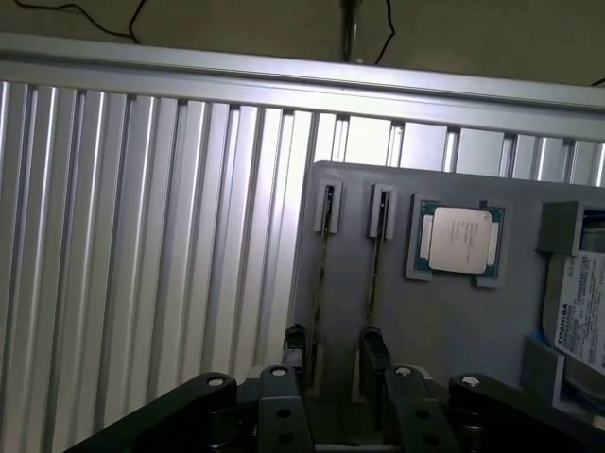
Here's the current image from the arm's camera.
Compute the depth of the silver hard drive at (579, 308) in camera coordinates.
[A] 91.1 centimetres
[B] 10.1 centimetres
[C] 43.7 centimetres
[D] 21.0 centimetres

[D]

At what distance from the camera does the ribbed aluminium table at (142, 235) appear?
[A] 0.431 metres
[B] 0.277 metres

[B]

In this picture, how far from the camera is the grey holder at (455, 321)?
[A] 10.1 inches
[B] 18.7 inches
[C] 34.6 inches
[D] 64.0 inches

[A]

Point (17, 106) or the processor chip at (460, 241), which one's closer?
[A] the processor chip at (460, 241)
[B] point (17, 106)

[A]

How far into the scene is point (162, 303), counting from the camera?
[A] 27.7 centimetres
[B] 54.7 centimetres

[A]

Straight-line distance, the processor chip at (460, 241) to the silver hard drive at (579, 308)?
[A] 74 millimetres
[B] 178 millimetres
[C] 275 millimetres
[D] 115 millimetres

[A]

